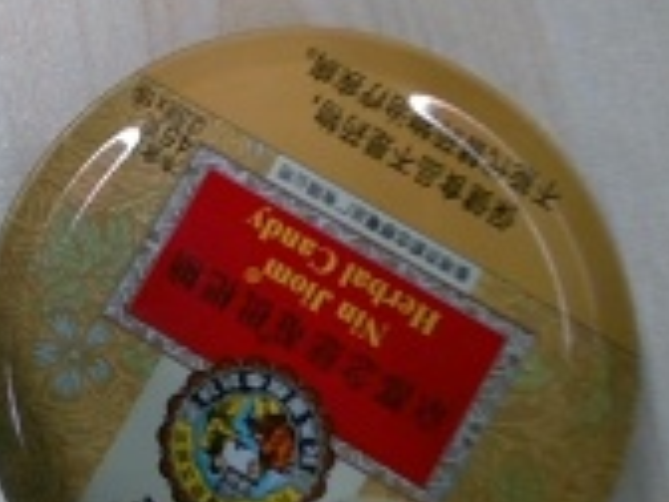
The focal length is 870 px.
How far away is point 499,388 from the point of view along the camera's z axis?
9.4cm

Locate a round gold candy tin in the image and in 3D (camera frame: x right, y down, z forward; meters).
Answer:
(304, 344), at (-0.003, 0.010, 0.093)

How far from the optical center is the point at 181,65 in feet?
0.298

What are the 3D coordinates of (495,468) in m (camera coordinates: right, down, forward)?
(0.016, 0.022, 0.094)

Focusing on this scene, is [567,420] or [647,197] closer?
[567,420]

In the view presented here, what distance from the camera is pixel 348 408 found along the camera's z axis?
0.093 m

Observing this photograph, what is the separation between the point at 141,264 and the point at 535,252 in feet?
0.136

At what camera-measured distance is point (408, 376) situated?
0.094 m

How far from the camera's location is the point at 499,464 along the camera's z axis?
0.310ft

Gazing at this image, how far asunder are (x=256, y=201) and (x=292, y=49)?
17 millimetres

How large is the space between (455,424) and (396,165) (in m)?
0.028

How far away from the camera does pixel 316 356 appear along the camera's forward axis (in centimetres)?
9.3

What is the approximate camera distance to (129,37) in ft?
0.372

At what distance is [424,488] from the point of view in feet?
0.308

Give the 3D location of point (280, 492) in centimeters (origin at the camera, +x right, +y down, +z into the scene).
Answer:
(-0.6, 2.5, 9.2)

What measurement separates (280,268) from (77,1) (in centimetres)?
5.0

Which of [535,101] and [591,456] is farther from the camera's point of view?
[535,101]
